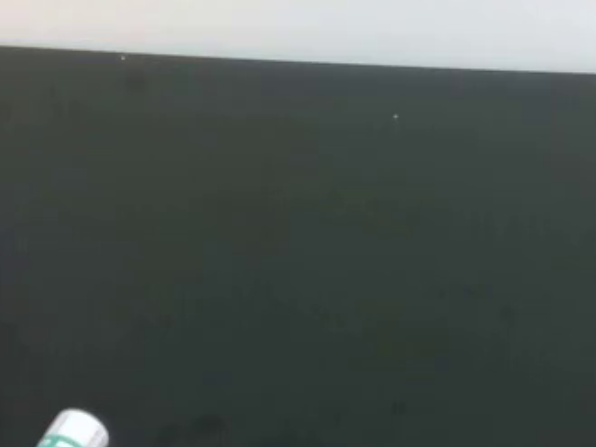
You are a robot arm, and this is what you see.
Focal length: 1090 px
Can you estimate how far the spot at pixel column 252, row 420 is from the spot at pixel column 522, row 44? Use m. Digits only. 0.302
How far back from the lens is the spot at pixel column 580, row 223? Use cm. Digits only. 48.7
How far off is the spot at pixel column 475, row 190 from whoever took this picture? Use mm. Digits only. 506
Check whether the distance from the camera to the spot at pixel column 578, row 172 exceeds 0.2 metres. yes
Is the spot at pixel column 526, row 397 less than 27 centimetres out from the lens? no
